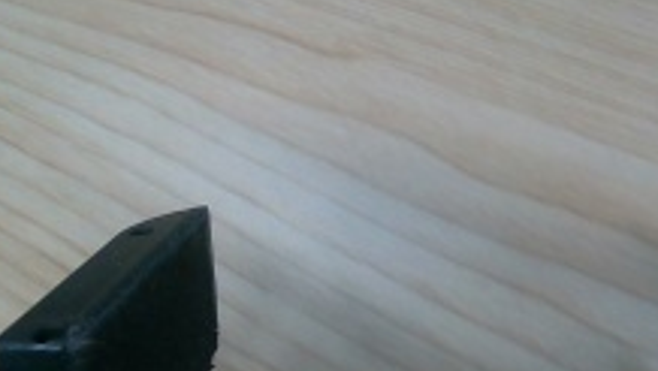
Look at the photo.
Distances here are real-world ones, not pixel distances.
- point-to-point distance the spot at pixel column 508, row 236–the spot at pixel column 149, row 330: 0.073 m.
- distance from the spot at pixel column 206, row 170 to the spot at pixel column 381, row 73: 0.045 m.
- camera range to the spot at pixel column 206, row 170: 0.143 m.
